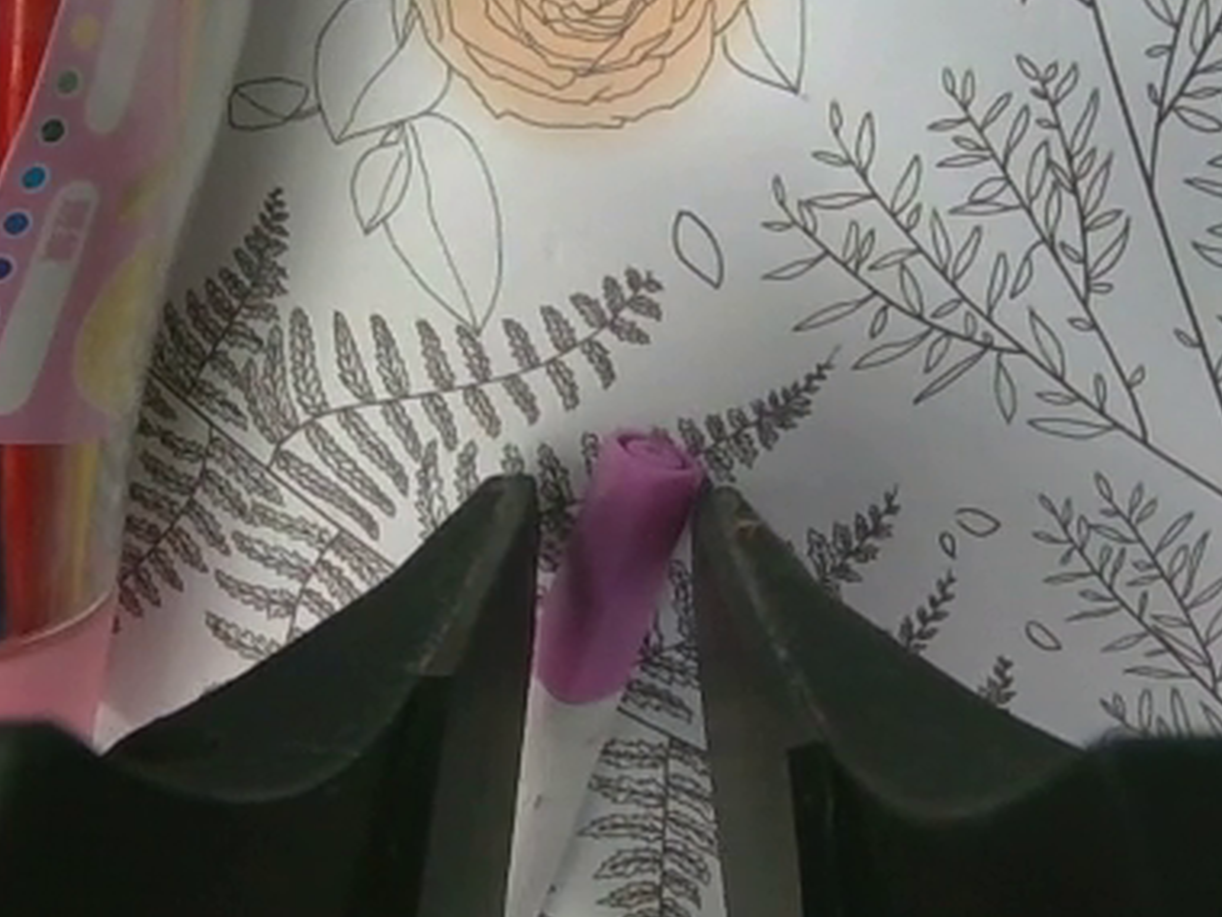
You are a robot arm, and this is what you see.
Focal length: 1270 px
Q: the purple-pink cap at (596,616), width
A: 0.5 inches
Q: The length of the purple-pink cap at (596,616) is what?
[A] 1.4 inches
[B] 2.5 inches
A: [A] 1.4 inches
